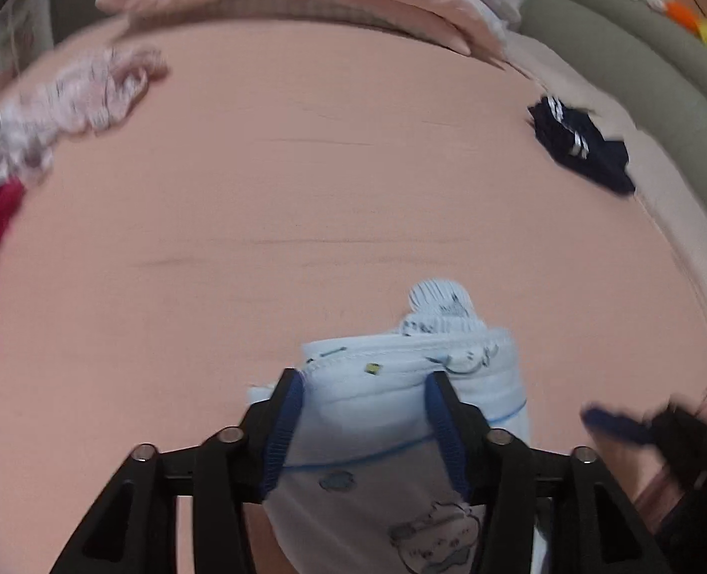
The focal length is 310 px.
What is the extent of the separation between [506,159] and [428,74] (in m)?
0.222

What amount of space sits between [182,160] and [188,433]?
0.215 m

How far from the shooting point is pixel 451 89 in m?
0.365

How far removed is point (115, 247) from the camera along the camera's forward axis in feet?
0.558

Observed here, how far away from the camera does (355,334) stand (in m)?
0.164

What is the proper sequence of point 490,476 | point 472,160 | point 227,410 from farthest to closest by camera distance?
1. point 472,160
2. point 227,410
3. point 490,476

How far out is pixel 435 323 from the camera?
0.500 ft

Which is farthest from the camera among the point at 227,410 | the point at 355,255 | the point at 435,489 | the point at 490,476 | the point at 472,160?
the point at 472,160

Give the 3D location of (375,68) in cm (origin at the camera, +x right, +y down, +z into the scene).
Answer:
(2.9, -31.9, 36.6)

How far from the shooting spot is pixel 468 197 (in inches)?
9.31

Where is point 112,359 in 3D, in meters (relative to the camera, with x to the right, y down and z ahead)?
(-0.140, 0.041, 0.134)

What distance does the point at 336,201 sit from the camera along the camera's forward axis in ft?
0.695

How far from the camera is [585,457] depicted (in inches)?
2.24

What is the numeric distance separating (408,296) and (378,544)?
13.5 centimetres

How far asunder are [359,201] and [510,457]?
188 mm

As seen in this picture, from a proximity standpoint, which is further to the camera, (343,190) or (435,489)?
(343,190)

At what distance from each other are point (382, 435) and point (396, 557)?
61 millimetres

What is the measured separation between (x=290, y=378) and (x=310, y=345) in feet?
0.103

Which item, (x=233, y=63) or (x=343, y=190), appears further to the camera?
(x=233, y=63)

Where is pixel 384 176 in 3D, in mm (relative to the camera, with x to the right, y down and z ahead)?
(24, -88, 233)

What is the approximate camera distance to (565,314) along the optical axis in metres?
0.191

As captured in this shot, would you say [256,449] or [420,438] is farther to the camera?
[420,438]

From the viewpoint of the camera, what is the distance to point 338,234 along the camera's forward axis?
0.648 feet
